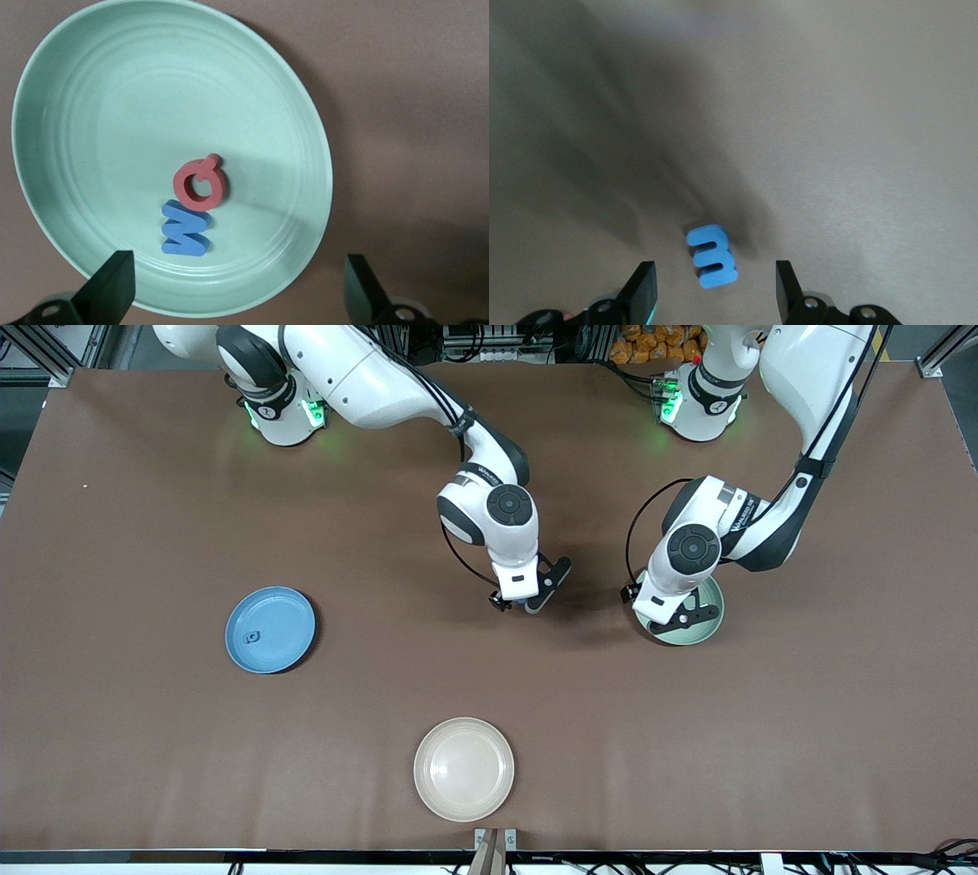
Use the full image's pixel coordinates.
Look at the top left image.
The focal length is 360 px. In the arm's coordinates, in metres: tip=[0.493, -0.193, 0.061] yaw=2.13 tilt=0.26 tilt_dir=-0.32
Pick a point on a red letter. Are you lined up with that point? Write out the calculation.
Red letter: at (199, 181)
Where the gripper would land: (266, 211)
Offset right in the image ≈ -0.039 m
Offset up in the image ≈ 0.020 m
Image right, in the arm's axes = (cos(yaw), sin(yaw)) = (cos(2.13), sin(2.13)) = (-0.531, 0.848)
Image up, in the arm's axes = (-sin(yaw), cos(yaw)) = (-0.848, -0.531)
Move = offset right · image right + offset up · image up = -0.039 · (-0.531, 0.848) + 0.020 · (-0.848, -0.531) = (0.004, -0.044) m
Target = tip + move = (0.493, -0.193) + (0.004, -0.044) = (0.497, -0.237) m
Distance to move = √(0.004² + (-0.044)²) = 0.044 m
Lined up (within 0.02 m)? 0.044 ≥ 0.02, so no
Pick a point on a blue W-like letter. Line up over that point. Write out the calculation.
Blue W-like letter: at (185, 228)
Where the gripper would land: (266, 211)
Offset right in the image ≈ -0.053 m
Offset up in the image ≈ -0.014 m
Image right, in the arm's axes = (cos(yaw), sin(yaw)) = (cos(2.13), sin(2.13)) = (-0.531, 0.848)
Image up, in the arm's axes = (-sin(yaw), cos(yaw)) = (-0.848, -0.531)
Move = offset right · image right + offset up · image up = -0.053 · (-0.531, 0.848) + (-0.014) · (-0.848, -0.531) = (0.040, -0.038) m
Target = tip + move = (0.493, -0.193) + (0.040, -0.038) = (0.533, -0.231) m
Distance to move = √(0.040² + (-0.038)²) = 0.055 m
Lined up before moving (within 0.02 m)? 0.055 ≥ 0.02, so no
